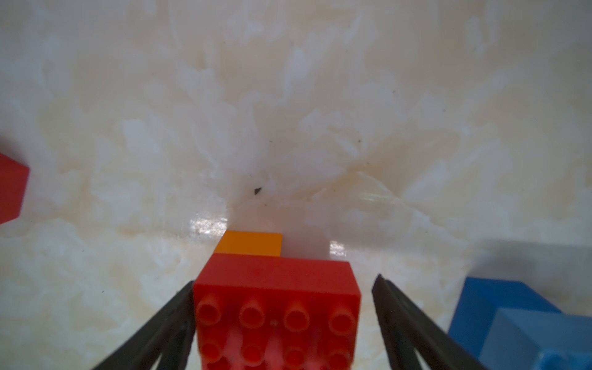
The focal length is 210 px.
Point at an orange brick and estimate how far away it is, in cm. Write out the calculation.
Location: (250, 244)
Edge pixels: (219, 241), (281, 245)
Size in pixels = sqrt((281 - 219)**2 + (245 - 241)**2) = 62 px
True size ~ 3.1 cm
Depth = focal length * true size / size in pixels = 210 * 3.1 / 62 = 10.5 cm
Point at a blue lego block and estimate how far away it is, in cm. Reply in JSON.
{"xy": [512, 320], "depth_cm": 9.4}
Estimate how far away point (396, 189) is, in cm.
10.6
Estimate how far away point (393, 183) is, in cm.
10.5
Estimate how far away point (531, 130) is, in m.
0.097
